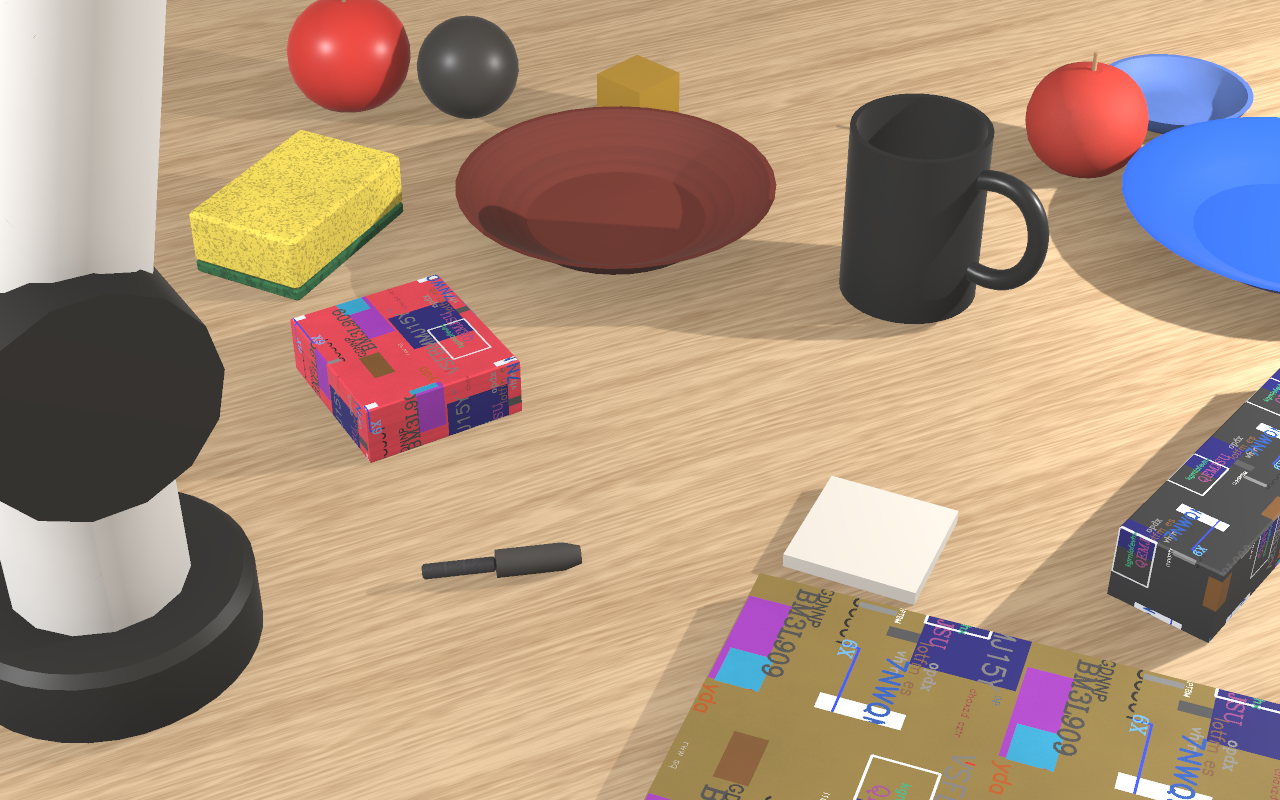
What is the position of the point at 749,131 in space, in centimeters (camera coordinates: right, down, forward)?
(6.1, -15.0, 110.9)

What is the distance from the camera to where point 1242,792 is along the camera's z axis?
699 millimetres

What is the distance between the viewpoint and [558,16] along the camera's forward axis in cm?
122.7

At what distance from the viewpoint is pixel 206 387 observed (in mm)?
681

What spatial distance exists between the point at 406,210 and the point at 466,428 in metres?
0.196

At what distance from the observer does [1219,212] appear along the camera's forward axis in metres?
1.031

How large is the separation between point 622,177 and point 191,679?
42.6 centimetres

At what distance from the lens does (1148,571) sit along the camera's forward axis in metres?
0.779

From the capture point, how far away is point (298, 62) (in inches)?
43.11

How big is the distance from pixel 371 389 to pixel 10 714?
0.214 metres

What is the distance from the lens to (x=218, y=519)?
0.783 metres

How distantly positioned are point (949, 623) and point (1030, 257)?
0.738ft

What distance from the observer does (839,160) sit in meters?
1.083

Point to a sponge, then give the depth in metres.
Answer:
(297, 214), 0.971 metres

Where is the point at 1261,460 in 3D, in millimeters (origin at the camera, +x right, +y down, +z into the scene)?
(254, 25, 811)

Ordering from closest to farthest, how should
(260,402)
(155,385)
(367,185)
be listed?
(155,385) < (260,402) < (367,185)

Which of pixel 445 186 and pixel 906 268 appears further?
pixel 445 186

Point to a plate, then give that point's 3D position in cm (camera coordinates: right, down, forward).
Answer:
(615, 188), at (-1.3, -11.2, 105.1)

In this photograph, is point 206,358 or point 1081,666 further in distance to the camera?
point 1081,666
